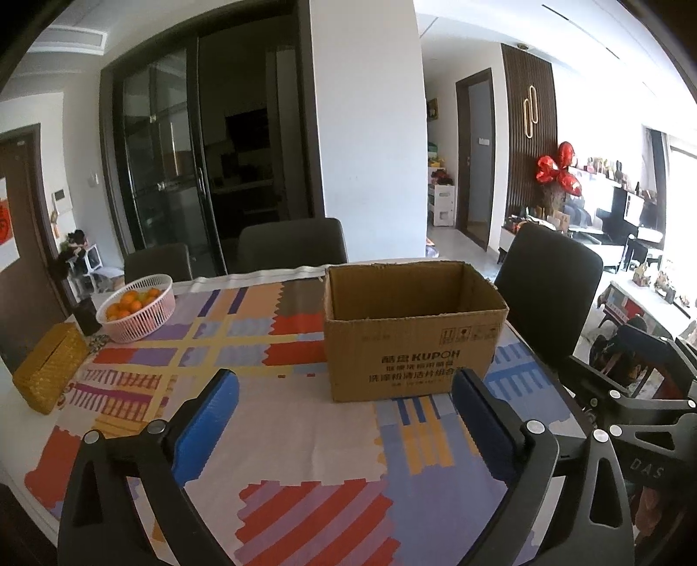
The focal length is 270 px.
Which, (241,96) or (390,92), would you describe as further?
(241,96)

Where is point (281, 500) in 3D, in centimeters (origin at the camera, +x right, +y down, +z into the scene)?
(-7.5, 24.1, 24.3)

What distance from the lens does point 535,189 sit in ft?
6.694

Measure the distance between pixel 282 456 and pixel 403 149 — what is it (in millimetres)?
1479

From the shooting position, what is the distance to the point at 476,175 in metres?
3.006

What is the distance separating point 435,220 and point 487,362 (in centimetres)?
356.2

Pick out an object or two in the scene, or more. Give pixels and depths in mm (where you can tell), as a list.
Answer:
- open-topped cardboard box [414, 353]: 317 mm
- patterned tablecloth [283, 413]: 360 mm
- yellow woven box [50, 368]

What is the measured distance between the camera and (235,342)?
19.98 inches

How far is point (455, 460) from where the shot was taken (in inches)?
10.71

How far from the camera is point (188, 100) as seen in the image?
3.637 feet

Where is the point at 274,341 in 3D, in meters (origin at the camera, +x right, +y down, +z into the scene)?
(-0.139, 0.088, 0.505)

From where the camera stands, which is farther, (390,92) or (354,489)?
(390,92)

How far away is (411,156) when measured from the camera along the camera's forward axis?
1314 millimetres

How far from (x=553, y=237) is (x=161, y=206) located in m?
2.165

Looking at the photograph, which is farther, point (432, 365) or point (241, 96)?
point (241, 96)

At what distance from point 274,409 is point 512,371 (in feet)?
1.305

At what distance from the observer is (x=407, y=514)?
0.720 ft

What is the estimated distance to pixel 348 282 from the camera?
0.429m
